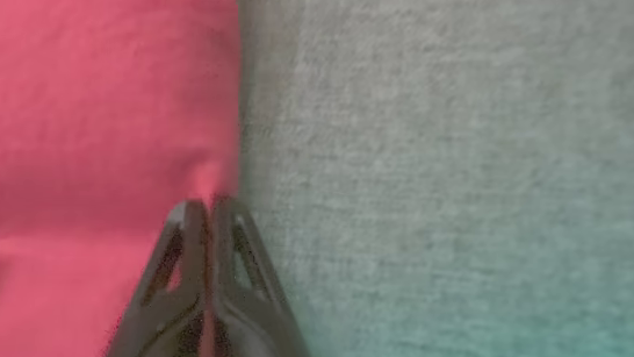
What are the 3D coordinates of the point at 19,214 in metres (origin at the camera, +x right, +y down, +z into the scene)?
(-0.054, 0.007, 0.097)

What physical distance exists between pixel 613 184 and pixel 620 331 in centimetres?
2.4

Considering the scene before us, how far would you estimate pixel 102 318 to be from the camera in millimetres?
91

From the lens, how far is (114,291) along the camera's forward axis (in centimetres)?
9.3

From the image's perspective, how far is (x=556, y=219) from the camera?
10.1 cm

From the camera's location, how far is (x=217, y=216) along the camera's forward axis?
0.307 feet

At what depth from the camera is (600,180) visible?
0.335ft

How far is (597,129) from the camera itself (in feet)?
0.35

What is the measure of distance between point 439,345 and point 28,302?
0.07 meters

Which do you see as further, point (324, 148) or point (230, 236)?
point (324, 148)

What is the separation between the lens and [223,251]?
87 mm

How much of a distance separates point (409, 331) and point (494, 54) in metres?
0.06

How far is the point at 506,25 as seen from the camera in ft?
0.39

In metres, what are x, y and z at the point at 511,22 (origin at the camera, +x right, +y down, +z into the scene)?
(0.037, -0.030, 0.119)

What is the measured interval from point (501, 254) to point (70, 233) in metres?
0.07

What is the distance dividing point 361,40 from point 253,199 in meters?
0.04

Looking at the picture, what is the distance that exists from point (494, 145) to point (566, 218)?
17 mm

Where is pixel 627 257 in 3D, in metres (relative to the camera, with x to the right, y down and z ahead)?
(0.046, 0.012, 0.096)

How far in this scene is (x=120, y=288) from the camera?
0.306 feet

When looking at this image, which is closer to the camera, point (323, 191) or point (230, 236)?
point (230, 236)
